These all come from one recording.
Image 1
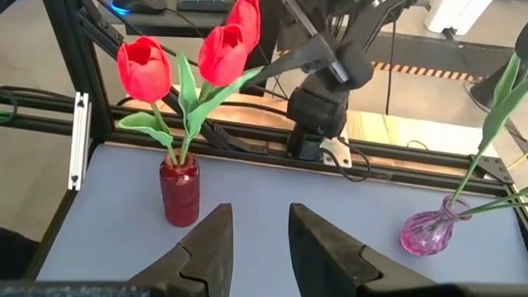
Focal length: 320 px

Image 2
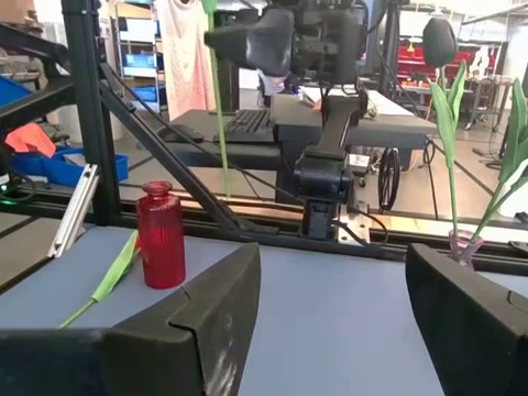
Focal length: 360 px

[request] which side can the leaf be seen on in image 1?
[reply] Left.
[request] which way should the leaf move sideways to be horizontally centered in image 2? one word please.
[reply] Left.
